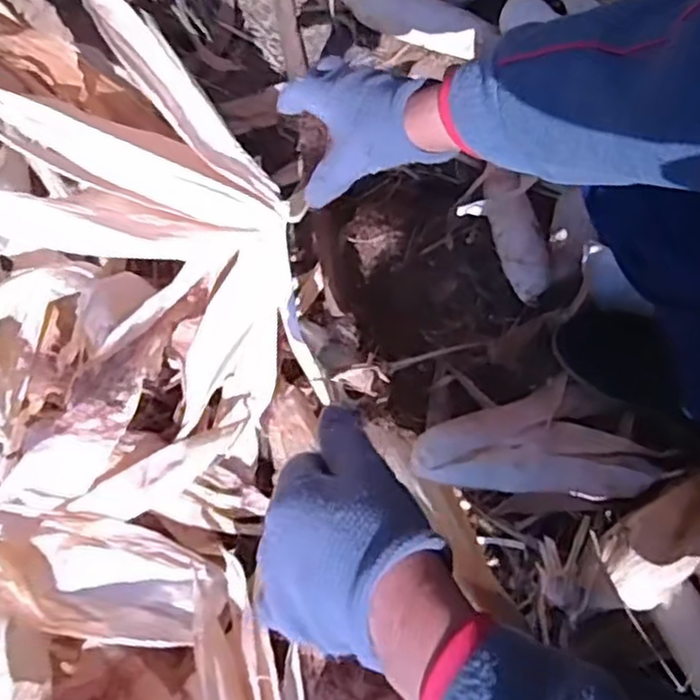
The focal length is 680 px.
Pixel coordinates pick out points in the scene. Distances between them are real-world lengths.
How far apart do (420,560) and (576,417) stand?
41.4cm

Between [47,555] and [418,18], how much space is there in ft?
2.159

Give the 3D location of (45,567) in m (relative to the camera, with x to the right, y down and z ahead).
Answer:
(-0.262, 0.181, 0.694)

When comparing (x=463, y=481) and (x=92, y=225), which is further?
(x=463, y=481)

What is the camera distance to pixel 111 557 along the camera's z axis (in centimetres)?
69.0

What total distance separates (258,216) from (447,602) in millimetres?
350

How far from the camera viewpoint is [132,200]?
54.5 cm

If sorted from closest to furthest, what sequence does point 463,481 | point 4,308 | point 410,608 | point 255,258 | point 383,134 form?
1. point 410,608
2. point 383,134
3. point 255,258
4. point 463,481
5. point 4,308

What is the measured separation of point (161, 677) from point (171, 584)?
0.238 feet

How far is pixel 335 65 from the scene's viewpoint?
1.578 feet

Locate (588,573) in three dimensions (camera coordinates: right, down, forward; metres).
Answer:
(0.206, 0.185, 0.606)

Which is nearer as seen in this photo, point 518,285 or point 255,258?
point 255,258

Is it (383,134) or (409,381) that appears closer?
(383,134)

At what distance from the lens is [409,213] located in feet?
2.496

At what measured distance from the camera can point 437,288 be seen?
29.32 inches

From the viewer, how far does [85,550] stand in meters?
0.688

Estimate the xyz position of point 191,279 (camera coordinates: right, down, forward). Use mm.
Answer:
(-139, -69, 637)

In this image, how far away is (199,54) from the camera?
2.562ft

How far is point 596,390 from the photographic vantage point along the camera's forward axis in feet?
2.274

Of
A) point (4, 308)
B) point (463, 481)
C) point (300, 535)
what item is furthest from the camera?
point (4, 308)

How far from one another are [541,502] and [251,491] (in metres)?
0.284

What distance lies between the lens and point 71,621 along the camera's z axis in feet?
2.217

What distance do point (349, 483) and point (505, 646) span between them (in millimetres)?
101
